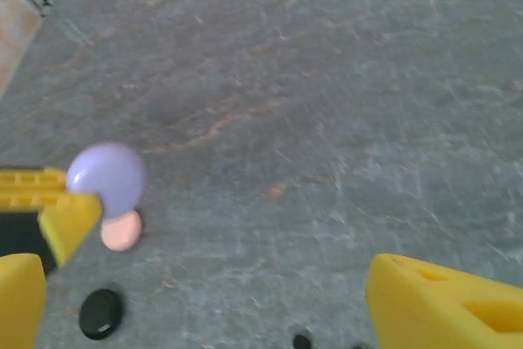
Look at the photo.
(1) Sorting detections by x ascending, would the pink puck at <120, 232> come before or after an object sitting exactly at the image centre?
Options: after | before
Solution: before
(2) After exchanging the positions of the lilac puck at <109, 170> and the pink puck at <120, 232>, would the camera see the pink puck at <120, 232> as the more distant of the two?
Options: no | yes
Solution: no
